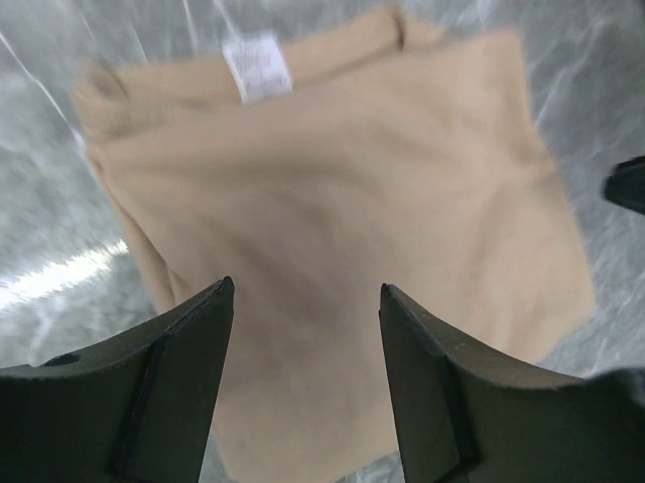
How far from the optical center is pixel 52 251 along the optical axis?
0.181 metres

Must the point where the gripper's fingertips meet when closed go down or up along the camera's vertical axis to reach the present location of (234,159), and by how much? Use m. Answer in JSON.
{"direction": "up", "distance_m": 0.057}

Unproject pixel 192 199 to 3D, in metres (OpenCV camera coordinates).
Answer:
(-0.058, -0.020, 0.178)

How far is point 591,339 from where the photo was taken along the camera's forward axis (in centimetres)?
31.9

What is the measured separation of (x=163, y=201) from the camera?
0.173 meters

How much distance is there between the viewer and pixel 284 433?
198mm

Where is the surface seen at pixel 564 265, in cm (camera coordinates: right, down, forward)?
(15.8, 1.4, 25.4)

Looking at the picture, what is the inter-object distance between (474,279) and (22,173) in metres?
0.241

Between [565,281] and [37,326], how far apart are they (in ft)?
0.979

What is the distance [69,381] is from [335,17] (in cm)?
23.9

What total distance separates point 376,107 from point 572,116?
0.199m

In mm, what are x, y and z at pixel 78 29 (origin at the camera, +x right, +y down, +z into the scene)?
(-115, -101, 184)

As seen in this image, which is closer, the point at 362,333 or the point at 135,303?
the point at 135,303

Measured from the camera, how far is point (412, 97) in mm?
214

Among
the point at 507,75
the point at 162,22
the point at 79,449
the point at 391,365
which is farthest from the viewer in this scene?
the point at 507,75

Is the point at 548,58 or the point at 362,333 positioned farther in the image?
the point at 548,58

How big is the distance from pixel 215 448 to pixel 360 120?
0.190 metres

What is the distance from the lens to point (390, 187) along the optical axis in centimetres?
21.9

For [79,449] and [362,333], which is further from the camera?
[362,333]

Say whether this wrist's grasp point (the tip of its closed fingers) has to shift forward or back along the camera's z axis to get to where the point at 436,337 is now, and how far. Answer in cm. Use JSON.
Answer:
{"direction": "back", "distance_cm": 5.8}

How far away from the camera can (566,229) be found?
0.847 feet

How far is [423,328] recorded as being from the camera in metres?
0.097

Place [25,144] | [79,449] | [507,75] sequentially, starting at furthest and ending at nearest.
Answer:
[507,75] > [25,144] > [79,449]

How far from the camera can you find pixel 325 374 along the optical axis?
0.207m

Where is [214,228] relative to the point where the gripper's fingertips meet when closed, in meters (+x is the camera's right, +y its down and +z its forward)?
(-0.044, -0.025, 0.035)

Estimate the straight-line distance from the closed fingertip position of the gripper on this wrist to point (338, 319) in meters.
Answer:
0.068

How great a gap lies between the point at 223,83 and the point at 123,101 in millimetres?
51
